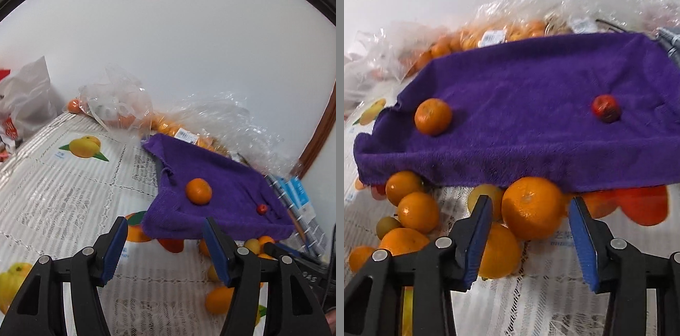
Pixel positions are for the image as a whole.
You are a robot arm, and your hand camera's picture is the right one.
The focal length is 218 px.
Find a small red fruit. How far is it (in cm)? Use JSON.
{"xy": [606, 108], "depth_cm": 17.6}
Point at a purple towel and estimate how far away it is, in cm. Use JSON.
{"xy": [543, 111], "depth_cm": 21.2}
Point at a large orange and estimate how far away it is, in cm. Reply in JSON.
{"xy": [531, 208], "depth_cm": 12.1}
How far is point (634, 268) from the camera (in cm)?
6.0
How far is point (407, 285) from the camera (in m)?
0.062
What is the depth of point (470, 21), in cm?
40.0
